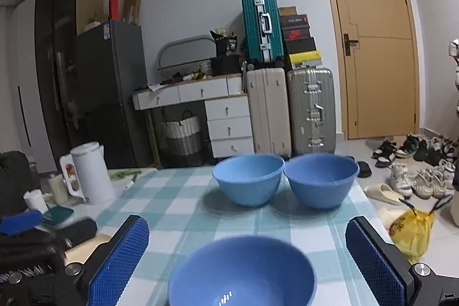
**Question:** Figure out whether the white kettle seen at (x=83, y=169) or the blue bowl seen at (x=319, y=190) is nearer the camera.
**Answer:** blue bowl

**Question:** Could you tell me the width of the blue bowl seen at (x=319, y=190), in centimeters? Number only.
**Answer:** 13.0

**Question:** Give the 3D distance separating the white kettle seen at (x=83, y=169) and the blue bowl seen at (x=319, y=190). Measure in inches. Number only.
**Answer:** 32.7

